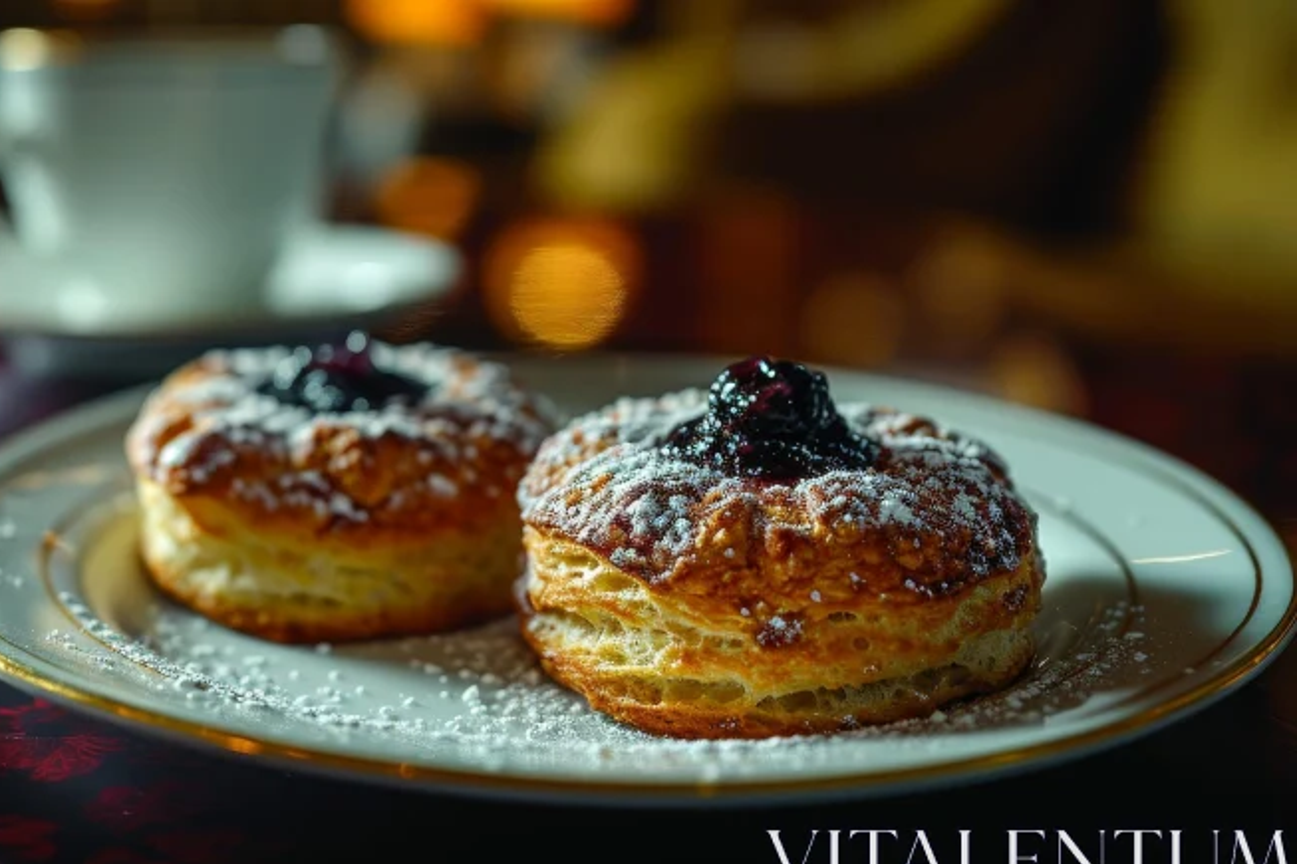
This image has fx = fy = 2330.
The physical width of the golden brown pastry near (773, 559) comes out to 8cm.
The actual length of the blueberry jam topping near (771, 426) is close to 3cm.
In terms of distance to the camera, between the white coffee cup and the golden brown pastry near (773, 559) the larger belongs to the white coffee cup.
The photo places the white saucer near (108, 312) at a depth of 56cm.
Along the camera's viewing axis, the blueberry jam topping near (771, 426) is 38cm out.
